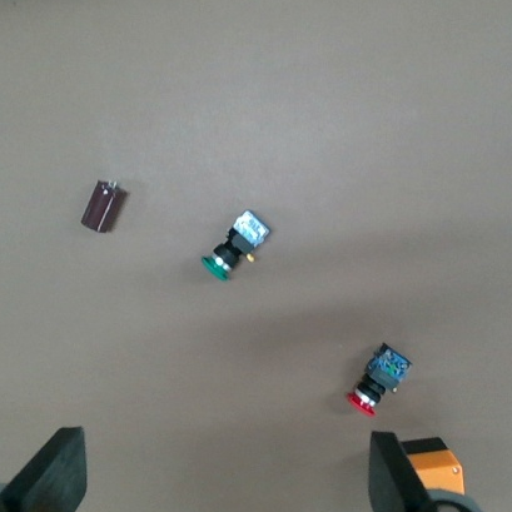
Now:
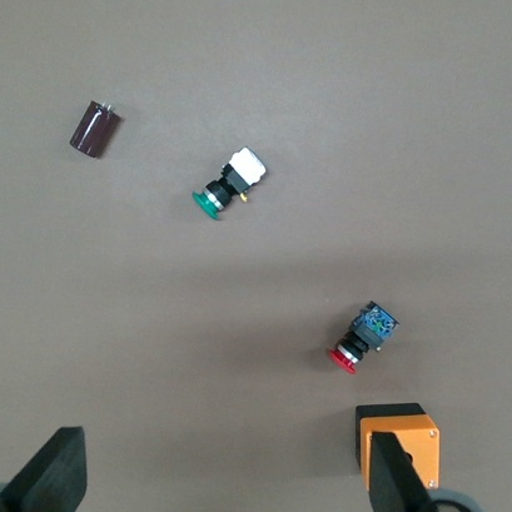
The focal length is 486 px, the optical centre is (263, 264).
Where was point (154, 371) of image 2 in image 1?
[180, 427]
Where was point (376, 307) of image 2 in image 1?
[388, 349]
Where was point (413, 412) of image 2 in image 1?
[435, 448]
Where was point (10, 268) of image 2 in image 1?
[35, 342]
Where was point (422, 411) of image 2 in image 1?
[444, 446]
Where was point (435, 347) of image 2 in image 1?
[450, 382]
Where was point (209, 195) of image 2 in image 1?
[217, 259]
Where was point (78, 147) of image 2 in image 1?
[88, 224]
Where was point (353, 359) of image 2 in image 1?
[371, 402]
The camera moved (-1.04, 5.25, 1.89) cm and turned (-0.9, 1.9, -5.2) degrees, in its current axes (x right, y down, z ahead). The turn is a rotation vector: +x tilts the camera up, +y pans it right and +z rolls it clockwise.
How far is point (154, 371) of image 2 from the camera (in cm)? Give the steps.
Match in image 1: (180, 427)
Lens distortion: small
With the camera's turn undone = (180, 427) rotated by (0.9, -1.9, 5.2) degrees = (150, 411)
Disparity in y = 411 - 371 = 40 px
Pixels from centre = 411 - 264 = 147 px
Depth = (focal length * move down - pixels from centre * move ahead) / disparity = (486 * 5.25 - 147 * 1.89) / 40 = (2551.5 - 277.83) / 40 = 2273.67 / 40 = 56.8 cm
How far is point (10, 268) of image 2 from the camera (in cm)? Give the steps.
Match in image 1: (35, 342)
Lens distortion: small
With the camera's turn undone = (35, 342) rotated by (0.9, -1.9, 5.2) degrees = (10, 313)
Disparity in y = 313 - 268 = 45 px
Pixels from centre = 313 - 264 = 49 px
Depth = (focal length * move down - pixels from centre * move ahead) / disparity = (486 * 5.25 - 49 * 1.89) / 45 = (2551.5 - 92.61) / 45 = 2458.89 / 45 = 54.6 cm
